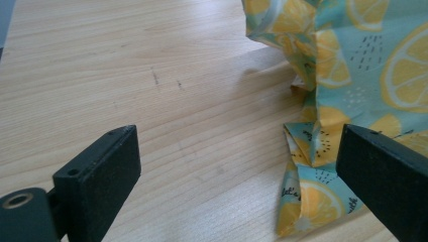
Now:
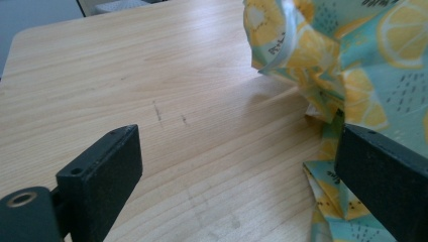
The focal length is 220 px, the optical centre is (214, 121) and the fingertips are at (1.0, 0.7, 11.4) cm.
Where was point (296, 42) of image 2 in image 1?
[280, 7]
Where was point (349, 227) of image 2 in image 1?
[314, 171]
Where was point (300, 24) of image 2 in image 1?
out of view
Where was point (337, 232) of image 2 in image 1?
[304, 174]
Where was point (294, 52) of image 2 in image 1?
[278, 17]
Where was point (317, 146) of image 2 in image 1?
[298, 112]
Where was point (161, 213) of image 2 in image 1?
[154, 160]
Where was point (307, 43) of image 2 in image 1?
[291, 9]
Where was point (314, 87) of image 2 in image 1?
[298, 54]
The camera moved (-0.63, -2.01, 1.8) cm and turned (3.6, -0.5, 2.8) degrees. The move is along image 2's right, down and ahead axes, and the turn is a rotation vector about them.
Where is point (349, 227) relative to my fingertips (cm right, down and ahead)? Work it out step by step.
In image 1: (314, 171)
Lens distortion: small
Without the rotation = (314, 171) rotated by (-3.6, 0.5, -2.8) degrees = (321, 181)
Parallax in y = 181 - 227 = -46 px
Pixels from centre = 181 - 121 = 60 px
Depth = (focal length · move down - pixels from centre · move ahead) / parallax = (220 · (-2.01) - 60 · 1.8) / (-46) = (-442.2 - 108) / (-46) = -550.2 / (-46) = 12.0 cm
Right of the camera ≈ 7.5 cm
Down from the camera ≈ 5.9 cm
From the fingertips = (right, down, depth) - fingertips = (7.5, 5.9, 12.0) - (1.0, 0.7, 11.4) = (6.5, 5.2, 0.6) cm
Between the fingers? no
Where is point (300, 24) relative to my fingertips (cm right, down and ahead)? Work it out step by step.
In image 1: out of view, so can't triangulate
Depth by eye ≈ 13.7 cm
Right of the camera = (x - centre x) · depth / focal length = (300 - 214) · 13.7 / 220 = 5.4 cm
Down from the camera = (y - centre y) · depth / focal length = (24 - 121) · 13.7 / 220 = -6.0 cm
From the fingertips = (right, down, depth) - fingertips = (5.4, -6.0, 13.7) - (1.0, 0.7, 11.4) = (4.4, -6.7, 2.3) cm
Between the fingers? no
